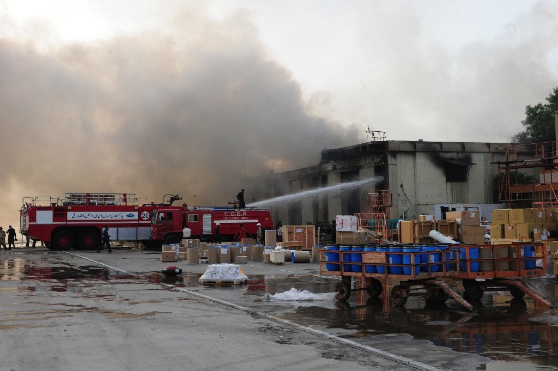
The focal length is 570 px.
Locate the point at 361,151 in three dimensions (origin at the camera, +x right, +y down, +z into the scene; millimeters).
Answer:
(5644, -2310, 39094)

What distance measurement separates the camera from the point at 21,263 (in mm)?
23859

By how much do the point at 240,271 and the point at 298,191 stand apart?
32.1 metres

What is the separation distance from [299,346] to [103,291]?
25.9ft

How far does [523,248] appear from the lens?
12438 mm

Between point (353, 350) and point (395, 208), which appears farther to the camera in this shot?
point (395, 208)

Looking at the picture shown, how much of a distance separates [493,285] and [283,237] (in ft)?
47.7

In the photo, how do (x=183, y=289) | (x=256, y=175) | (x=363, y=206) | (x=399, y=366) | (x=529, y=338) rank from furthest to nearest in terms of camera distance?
(x=256, y=175)
(x=363, y=206)
(x=183, y=289)
(x=529, y=338)
(x=399, y=366)

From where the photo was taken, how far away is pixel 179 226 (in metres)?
34.8

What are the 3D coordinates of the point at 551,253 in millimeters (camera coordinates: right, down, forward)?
(7743, 1938, 16266)

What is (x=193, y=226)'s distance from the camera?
35188 mm

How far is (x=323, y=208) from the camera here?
44344mm

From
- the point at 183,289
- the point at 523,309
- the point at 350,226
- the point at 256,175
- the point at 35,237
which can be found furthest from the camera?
the point at 256,175

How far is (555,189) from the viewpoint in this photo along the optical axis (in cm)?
3275

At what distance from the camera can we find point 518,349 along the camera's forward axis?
7.94m

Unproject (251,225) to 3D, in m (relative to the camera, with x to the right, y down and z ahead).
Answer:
(-1.76, 2.54, 36.47)

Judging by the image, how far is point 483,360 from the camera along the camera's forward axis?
738 cm

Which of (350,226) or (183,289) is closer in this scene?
(183,289)

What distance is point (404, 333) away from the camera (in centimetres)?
911

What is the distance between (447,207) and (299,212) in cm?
1497

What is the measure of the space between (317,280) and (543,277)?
21.1 feet

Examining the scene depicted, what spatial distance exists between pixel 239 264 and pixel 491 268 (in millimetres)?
12119

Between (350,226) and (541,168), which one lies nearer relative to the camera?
(350,226)
